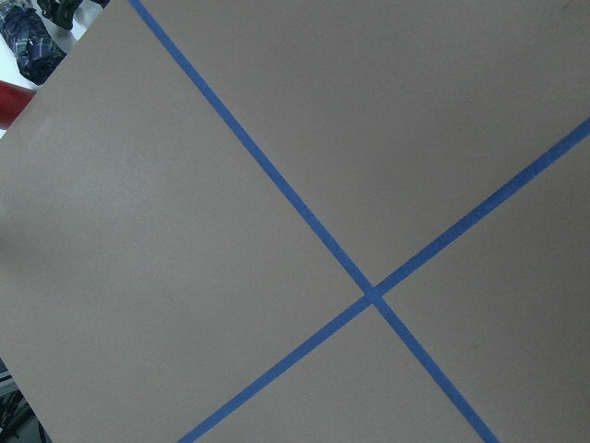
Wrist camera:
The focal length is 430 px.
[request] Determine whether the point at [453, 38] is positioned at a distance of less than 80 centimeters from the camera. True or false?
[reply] True
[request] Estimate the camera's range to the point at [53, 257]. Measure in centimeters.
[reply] 47.8 centimeters or so.
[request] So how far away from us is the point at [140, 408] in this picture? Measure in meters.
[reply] The point at [140, 408] sits about 0.449 meters away.
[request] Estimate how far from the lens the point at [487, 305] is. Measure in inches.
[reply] Approximately 13.6 inches.
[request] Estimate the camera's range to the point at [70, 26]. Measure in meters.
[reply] Somewhere near 0.551 meters.
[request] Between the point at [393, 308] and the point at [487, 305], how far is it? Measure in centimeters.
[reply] 7.4 centimeters or so.
